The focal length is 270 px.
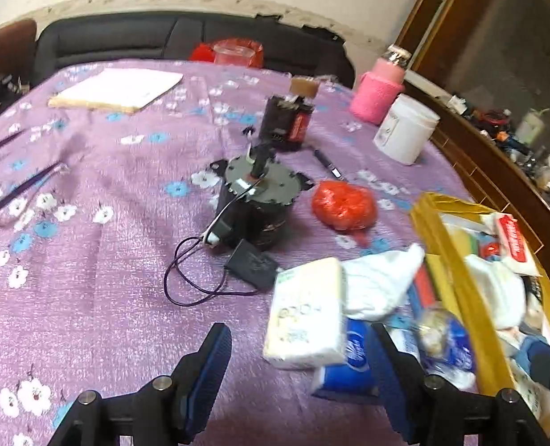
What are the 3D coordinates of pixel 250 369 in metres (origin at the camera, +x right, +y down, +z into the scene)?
(-0.016, 0.087, 0.146)

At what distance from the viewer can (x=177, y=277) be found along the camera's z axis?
0.179 m

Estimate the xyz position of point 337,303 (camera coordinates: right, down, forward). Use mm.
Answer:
(34, 44, 144)

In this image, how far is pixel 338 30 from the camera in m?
1.415

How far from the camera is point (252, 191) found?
0.606 feet

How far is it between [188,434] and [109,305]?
0.123 metres

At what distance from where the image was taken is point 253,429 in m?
0.119

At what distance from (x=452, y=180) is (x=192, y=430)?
55.2 centimetres

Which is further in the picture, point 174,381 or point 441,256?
point 441,256

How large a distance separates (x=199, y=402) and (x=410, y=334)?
15.8 cm

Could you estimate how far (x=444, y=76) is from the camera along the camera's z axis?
1.200 metres

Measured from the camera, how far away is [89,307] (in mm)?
142

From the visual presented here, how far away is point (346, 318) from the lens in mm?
158

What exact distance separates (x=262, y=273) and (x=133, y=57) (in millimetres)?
1427

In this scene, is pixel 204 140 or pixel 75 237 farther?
pixel 204 140

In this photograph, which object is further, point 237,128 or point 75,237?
point 237,128

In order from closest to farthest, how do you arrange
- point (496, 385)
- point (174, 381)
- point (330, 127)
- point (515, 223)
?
point (174, 381), point (496, 385), point (515, 223), point (330, 127)

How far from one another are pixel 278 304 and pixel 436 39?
5.335ft

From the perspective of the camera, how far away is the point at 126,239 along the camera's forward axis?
18.7 cm

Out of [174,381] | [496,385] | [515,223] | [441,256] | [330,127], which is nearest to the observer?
[174,381]

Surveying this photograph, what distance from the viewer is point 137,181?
233 mm

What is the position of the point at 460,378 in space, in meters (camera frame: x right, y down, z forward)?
(0.144, 0.118, 0.151)

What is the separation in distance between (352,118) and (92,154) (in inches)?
18.80
